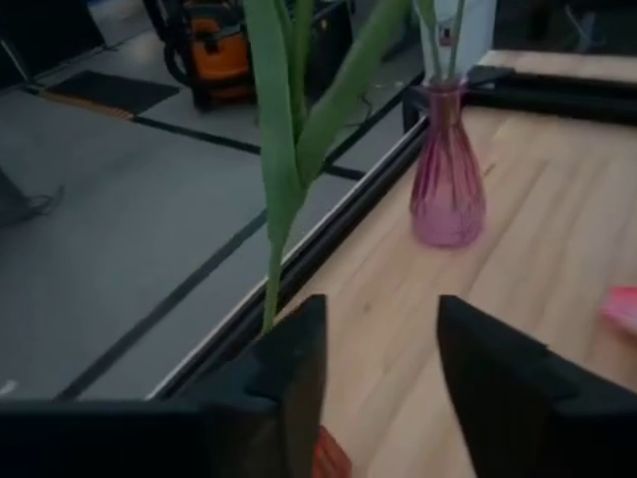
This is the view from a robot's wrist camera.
Is pixel (x=78, y=312) or is pixel (x=471, y=282) the farther one from the camera?

Pixel (x=78, y=312).

What depth does the camera see pixel (x=171, y=340) at?

Roughly 1.47m.

In terms of distance from the camera, does pixel (x=538, y=425) exceed pixel (x=9, y=254)? (Y/N)

N.

Does pixel (x=104, y=329) lie farther from the camera than pixel (x=481, y=376)? (Y/N)

Y.

Estimate the distance that separates pixel (x=78, y=312) and pixel (x=104, y=329).

Roughly 0.18m.

